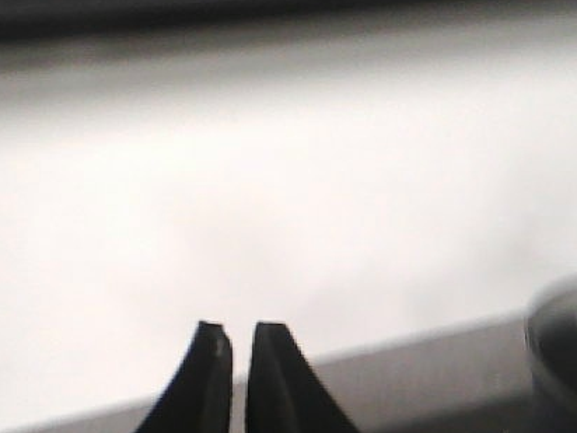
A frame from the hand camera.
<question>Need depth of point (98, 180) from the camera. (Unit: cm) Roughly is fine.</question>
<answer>Around 47 cm.</answer>
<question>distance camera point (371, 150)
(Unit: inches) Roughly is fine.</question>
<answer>Around 21 in.</answer>
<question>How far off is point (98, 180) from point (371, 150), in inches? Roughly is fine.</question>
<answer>Around 8 in.</answer>
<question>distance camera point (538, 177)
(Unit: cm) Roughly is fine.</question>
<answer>Around 61 cm.</answer>
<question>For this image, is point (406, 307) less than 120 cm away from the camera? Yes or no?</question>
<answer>Yes.</answer>
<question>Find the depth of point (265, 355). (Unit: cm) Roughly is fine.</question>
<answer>Around 10 cm.</answer>
